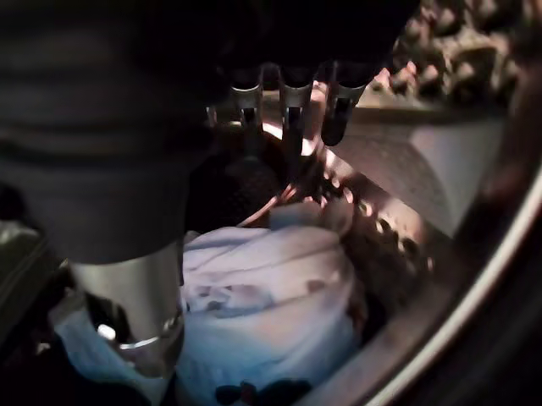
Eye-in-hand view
Query: In the actual world, the spot at (x=478, y=142) is how far from the spot at (x=483, y=385) in centimetres? A rough figure will do. Write numbers in words.
Result: ten centimetres
Query: Could you estimate how far the spot at (x=486, y=315) is from the camera in centimetres? A rough figure will do. Write numbers in words.
Result: ten centimetres
Query: Tell me how far into the scene the spot at (x=478, y=142) sits, measured from the camera. Give it in centimetres. A rough figure will do. Write numbers in words.
Result: twelve centimetres
